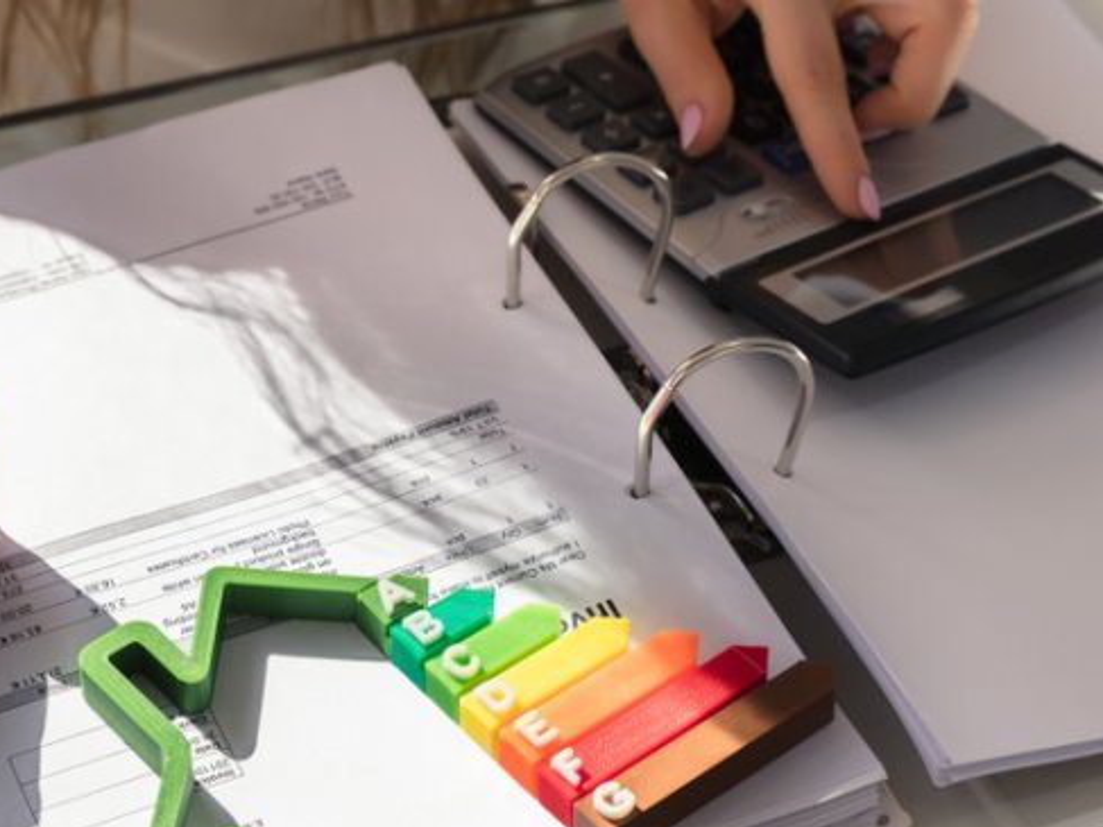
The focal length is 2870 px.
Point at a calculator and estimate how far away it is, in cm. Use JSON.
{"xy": [811, 254], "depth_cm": 75.6}
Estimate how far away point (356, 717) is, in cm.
65.2
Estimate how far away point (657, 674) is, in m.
0.651
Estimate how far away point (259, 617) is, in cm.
67.4
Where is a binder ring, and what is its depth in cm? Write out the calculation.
Location: (698, 363)
Edge pixels: (635, 440), (811, 363)
Span in the image = √((811 - 635)² + (440 - 363)²) = 192 px
Actual span ≈ 4.7 cm
Depth = focal length × actual span / span in the image = 2870 × 4.7 / 192 = 70.3 cm
